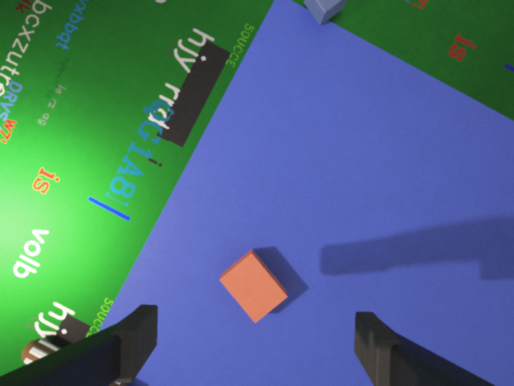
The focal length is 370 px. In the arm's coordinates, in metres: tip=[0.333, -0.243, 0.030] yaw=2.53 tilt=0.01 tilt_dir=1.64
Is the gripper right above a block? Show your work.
Block: at (253, 285)
Going straight down, the gripper lands at: (256, 281)
Offset right in the picture ≈ -0.002 m
Offset up in the picture ≈ -0.003 m
Picture right, in the arm's axes = (cos(yaw), sin(yaw)) = (cos(2.53), sin(2.53)) = (-0.819, 0.574)
Picture up, in the arm's axes = (-sin(yaw), cos(yaw)) = (-0.574, -0.819)
Move = offset right × picture right + offset up × picture up = -0.002 × (-0.819, 0.574) + (-0.003) × (-0.574, -0.819) = (0.003, 0.001) m
Target = tip + move = (0.333, -0.243) + (0.003, 0.001) = (0.336, -0.242) m
Distance to move = √(0.003² + 0.001²) = 0.003 m
Lined up (within 0.02 m)? 0.003 < 0.02, so yes
